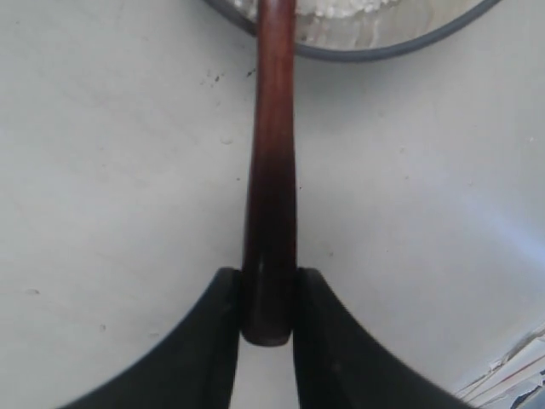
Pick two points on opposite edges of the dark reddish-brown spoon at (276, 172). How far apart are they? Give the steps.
True span ≈ 1.2 cm
Edges: (250, 172), (295, 173)
Apparent span = √((295 - 250)² + (173 - 172)²) = 45 px
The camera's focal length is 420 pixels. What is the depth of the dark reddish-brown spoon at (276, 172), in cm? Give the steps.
Distance = focal length × true span / apparent span = 420 × 1.2 / 45 = 11.2 cm
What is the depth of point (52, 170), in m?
0.157
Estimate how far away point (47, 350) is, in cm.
20.7
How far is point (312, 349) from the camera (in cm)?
8.6
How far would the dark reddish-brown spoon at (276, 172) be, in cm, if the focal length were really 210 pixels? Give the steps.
Distance = focal length × true span / apparent span = 210 × 1.2 / 45 = 5.6 cm
